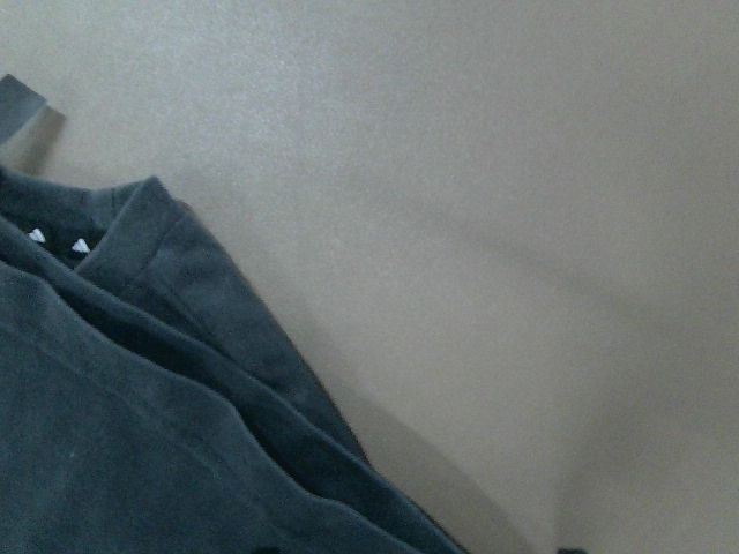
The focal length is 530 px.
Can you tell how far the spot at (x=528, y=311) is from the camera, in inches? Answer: roughly 6 inches
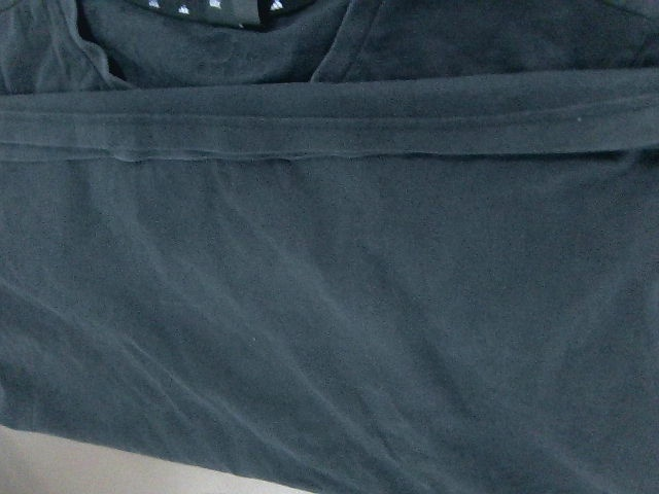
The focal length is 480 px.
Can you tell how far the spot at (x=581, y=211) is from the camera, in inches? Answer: roughly 9 inches
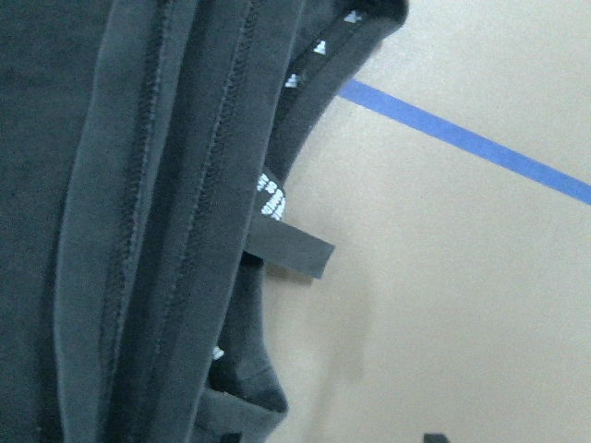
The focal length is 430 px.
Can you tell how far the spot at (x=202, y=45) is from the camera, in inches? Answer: roughly 6 inches
